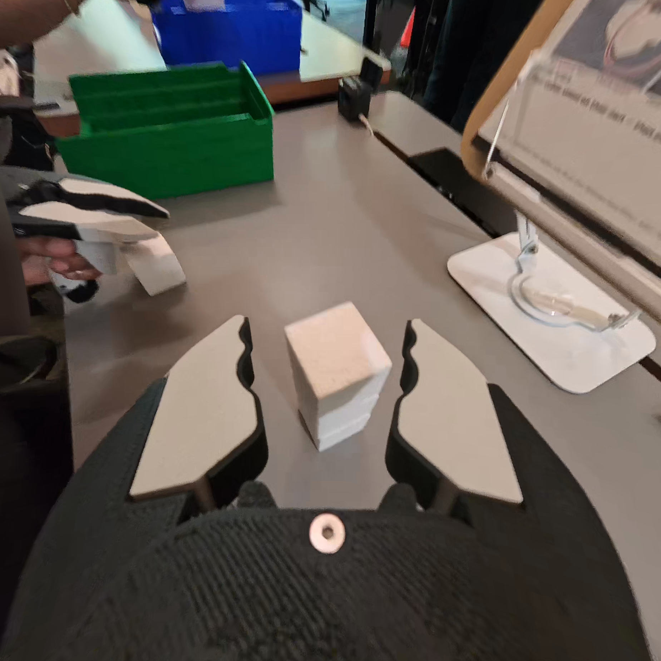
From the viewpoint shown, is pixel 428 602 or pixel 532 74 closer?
pixel 428 602

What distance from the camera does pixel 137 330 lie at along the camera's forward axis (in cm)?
33.5

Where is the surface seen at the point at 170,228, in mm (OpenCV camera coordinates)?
(-240, -154, 431)

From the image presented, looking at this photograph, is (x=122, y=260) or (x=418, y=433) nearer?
(x=418, y=433)

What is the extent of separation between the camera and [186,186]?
0.462 meters

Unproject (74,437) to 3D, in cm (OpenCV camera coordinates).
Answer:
(-24.2, 10.0, 26.9)

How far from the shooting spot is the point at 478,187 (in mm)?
523

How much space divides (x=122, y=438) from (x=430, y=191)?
564 millimetres

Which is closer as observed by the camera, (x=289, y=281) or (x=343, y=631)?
(x=343, y=631)

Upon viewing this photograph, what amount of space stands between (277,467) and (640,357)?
429 mm

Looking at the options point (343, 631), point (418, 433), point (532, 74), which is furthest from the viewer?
point (532, 74)

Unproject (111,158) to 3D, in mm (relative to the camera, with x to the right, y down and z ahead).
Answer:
(-299, -235, 392)

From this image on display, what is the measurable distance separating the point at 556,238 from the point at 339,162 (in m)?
0.417

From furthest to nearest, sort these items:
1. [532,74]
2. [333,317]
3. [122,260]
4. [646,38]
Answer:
[122,260]
[532,74]
[646,38]
[333,317]

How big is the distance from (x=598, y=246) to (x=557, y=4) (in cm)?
21.1

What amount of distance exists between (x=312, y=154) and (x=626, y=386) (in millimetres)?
592

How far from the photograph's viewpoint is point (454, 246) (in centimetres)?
43.6

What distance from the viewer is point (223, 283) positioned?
1.242ft

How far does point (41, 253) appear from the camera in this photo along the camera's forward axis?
0.822 feet

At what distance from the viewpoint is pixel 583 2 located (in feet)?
0.758

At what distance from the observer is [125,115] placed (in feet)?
1.668

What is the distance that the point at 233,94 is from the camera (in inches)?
21.38

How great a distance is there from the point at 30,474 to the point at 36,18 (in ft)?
2.371
